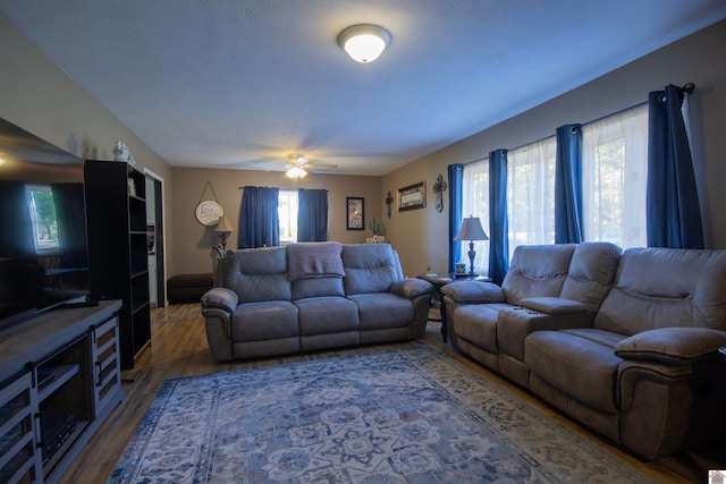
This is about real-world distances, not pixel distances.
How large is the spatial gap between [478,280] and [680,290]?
1.73 m

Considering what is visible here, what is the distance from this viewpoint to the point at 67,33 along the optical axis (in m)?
2.15

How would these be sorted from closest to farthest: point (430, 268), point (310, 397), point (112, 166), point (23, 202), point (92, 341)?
point (23, 202), point (92, 341), point (310, 397), point (112, 166), point (430, 268)

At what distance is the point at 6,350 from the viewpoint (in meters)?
1.33

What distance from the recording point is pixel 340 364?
2994 millimetres

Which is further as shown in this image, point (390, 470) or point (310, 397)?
point (310, 397)

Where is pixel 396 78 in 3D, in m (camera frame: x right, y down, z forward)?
(0.28, -1.36, 2.85)

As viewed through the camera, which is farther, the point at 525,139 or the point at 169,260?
the point at 169,260

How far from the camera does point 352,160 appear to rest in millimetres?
5883

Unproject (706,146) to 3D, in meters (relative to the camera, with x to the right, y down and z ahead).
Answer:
(2.26, -0.63, 2.26)

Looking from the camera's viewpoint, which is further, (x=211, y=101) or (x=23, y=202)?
(x=211, y=101)

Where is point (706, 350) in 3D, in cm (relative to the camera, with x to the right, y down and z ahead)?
(157, 50, 158)

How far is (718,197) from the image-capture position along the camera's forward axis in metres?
2.21

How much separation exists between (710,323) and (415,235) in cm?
430

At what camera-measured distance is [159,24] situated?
207 cm

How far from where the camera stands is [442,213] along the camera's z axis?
17.0 feet

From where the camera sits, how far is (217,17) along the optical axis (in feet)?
6.62

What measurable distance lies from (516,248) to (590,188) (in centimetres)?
82

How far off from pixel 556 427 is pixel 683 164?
1.89 meters

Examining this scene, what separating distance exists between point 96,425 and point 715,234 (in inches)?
157

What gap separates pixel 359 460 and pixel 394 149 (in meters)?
4.32

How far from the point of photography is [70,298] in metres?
2.03

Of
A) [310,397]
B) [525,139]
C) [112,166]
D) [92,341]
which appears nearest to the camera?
[92,341]
